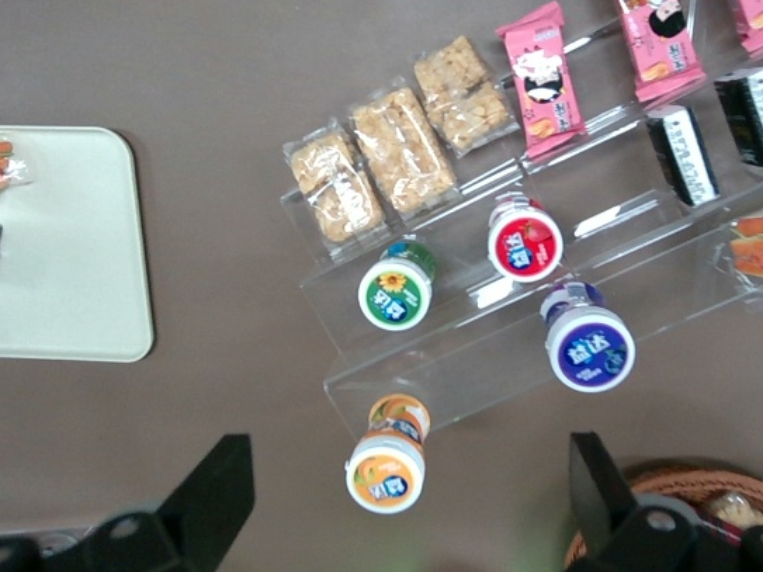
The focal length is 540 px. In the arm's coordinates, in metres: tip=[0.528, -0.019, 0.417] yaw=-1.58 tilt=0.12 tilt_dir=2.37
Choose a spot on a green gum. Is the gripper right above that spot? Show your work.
Green gum: at (395, 288)
Spot straight below the gripper: (476, 216)
Offset right in the picture ~ -0.055 m
Offset up in the picture ~ -0.030 m
Picture right, in the arm's axes = (cos(yaw), sin(yaw)) = (cos(-1.58), sin(-1.58)) = (-0.009, -1.000)
Picture up, in the arm's axes = (-sin(yaw), cos(yaw)) = (1.000, -0.009)
Move = offset right * picture right + offset up * picture up = -0.055 * (-0.009, -1.000) + (-0.030) * (1.000, -0.009) = (-0.030, 0.055) m
Goal = tip + move = (0.528, -0.019) + (-0.030, 0.055) = (0.498, 0.036) m
Distance to move = sqrt((-0.030)**2 + 0.055**2) = 0.063 m
Lined up (within 0.02 m)? 0.063 >= 0.02, so no
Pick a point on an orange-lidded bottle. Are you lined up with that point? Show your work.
Orange-lidded bottle: at (387, 456)
Spot straight below the gripper: (476, 216)
Offset right in the picture ~ -0.055 m
Offset up in the picture ~ -0.134 m
Picture right, in the arm's axes = (cos(yaw), sin(yaw)) = (cos(-1.58), sin(-1.58)) = (-0.009, -1.000)
Picture up, in the arm's axes = (-sin(yaw), cos(yaw)) = (1.000, -0.009)
Move = offset right * picture right + offset up * picture up = -0.055 * (-0.009, -1.000) + (-0.134) * (1.000, -0.009) = (-0.134, 0.056) m
Goal = tip + move = (0.528, -0.019) + (-0.134, 0.056) = (0.394, 0.037) m
Distance to move = sqrt((-0.134)**2 + 0.056**2) = 0.145 m
Lined up (within 0.02 m)? 0.145 >= 0.02, so no
